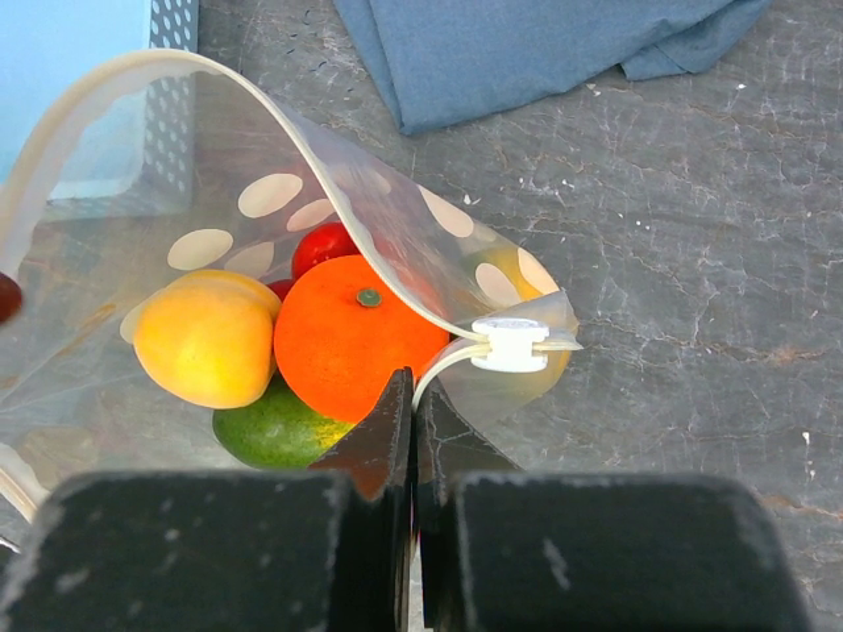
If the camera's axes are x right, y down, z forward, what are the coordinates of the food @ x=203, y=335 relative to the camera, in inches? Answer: -3.5, 0.3, 8.2
